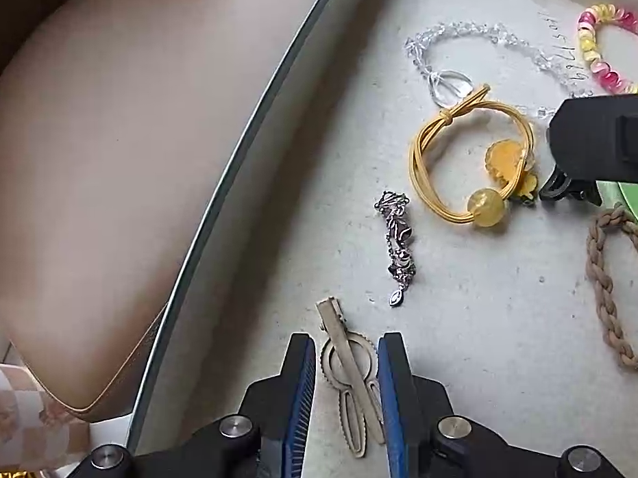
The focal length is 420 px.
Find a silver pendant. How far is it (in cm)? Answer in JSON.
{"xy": [399, 250], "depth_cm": 14.8}
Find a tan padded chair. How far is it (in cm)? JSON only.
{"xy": [35, 44], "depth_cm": 37.8}
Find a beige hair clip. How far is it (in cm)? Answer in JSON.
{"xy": [354, 387], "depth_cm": 13.7}
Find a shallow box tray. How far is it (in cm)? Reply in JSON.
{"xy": [241, 158], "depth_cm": 13.1}
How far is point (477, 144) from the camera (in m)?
0.161
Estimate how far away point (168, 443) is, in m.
0.124
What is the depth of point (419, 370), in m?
0.138
